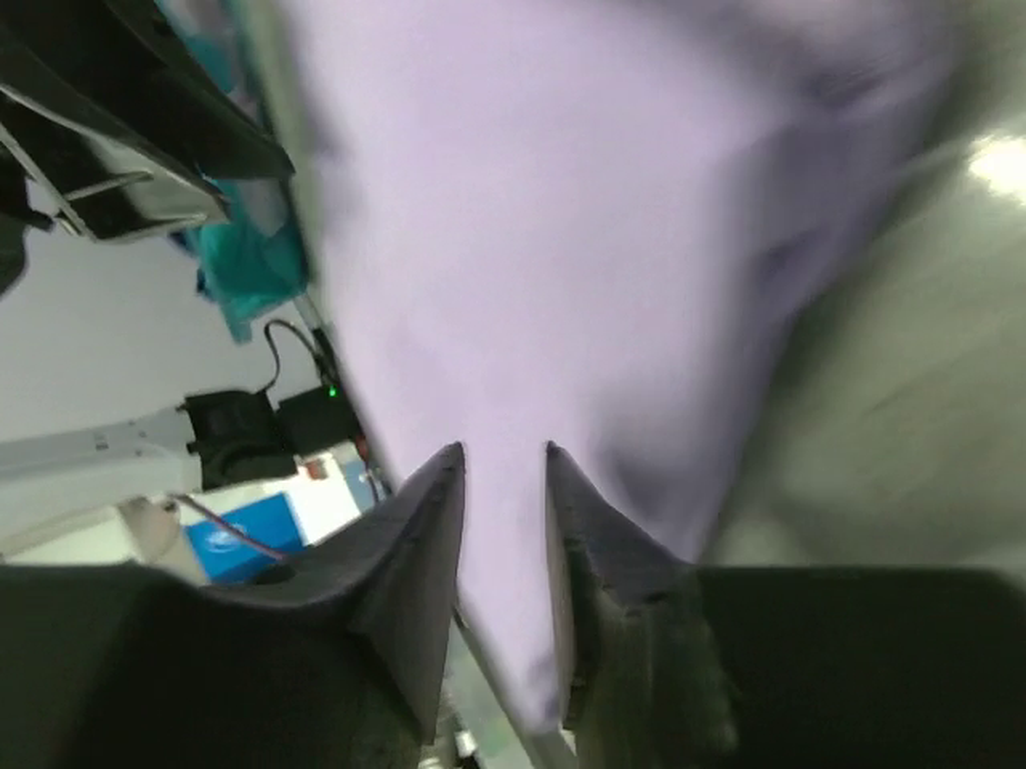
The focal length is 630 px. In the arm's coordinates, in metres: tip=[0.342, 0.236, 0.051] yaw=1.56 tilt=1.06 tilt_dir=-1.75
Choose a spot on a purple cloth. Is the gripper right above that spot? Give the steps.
Purple cloth: pixel (593, 199)
Where the gripper would land: (620, 410)
Error right in the picture ≈ -0.016 m
Error up in the picture ≈ 0.052 m
Picture right, in the arm's axes = (cos(yaw), sin(yaw)) = (cos(1.56), sin(1.56)) = (0.011, 1.000)
Picture up, in the arm's axes = (-sin(yaw), cos(yaw)) = (-1.000, 0.011)
Move = error right × picture right + error up × picture up = -0.016 × (0.011, 1.000) + 0.052 × (-1.000, 0.011) = (-0.052, -0.015) m
New position = tip + move = (0.342, 0.236) + (-0.052, -0.015) = (0.290, 0.221) m
Length of the move = √((-0.052)² + (-0.015)²) = 0.054 m
Lined up (within 0.02 m)? 0.054 ≥ 0.02, so no
